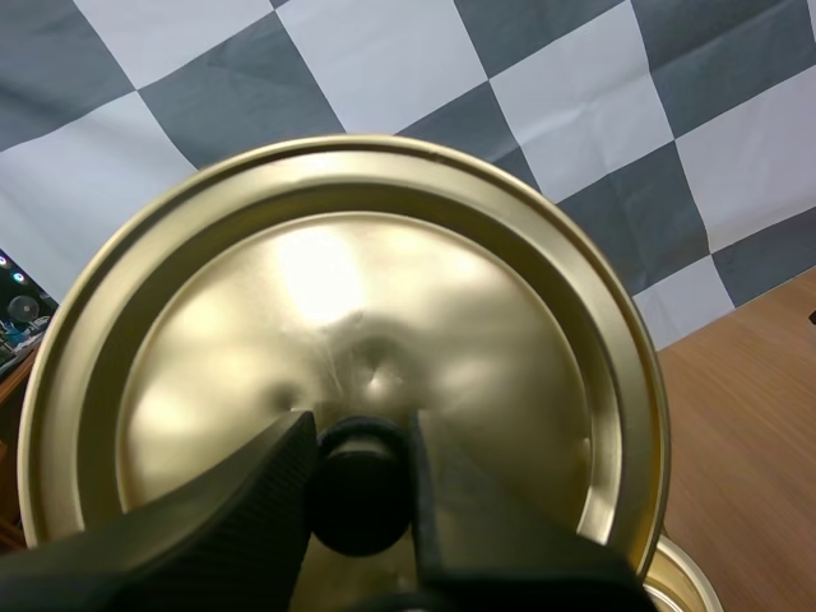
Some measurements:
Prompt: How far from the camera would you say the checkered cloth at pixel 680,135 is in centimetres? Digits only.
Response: 54.6

